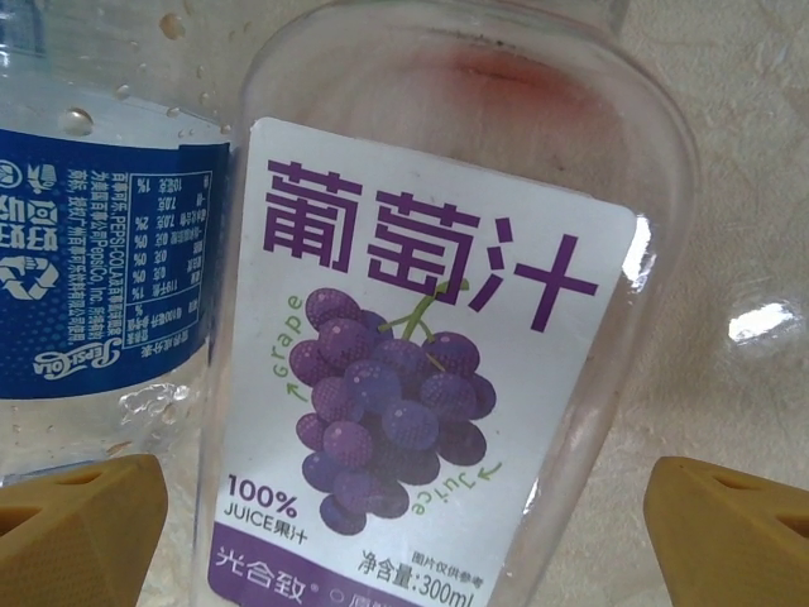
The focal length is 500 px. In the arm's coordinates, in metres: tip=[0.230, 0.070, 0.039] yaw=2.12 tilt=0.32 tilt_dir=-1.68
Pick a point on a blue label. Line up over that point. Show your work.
Blue label: at (110, 228)
Spot straight below the gripper: (405, 480)
Gap right in the image ~ -0.037 m
Gap up in the image ~ 0.049 m
Image right, in the arm's axes = (cos(yaw), sin(yaw)) = (cos(2.12), sin(2.12)) = (-0.522, 0.853)
Image up, in the arm's axes = (-sin(yaw), cos(yaw)) = (-0.853, -0.522)
Move = gap right * image right + gap up * image up = -0.037 * (-0.522, 0.853) + 0.049 * (-0.853, -0.522) = (-0.022, -0.057) m
Goal = tip + move = (0.230, 0.070) + (-0.022, -0.057) = (0.208, 0.013) m
Length of the move = sqrt((-0.022)**2 + (-0.057)**2) = 0.061 m
Lined up to begin with (within 0.02 m)? 0.061 >= 0.02, so no
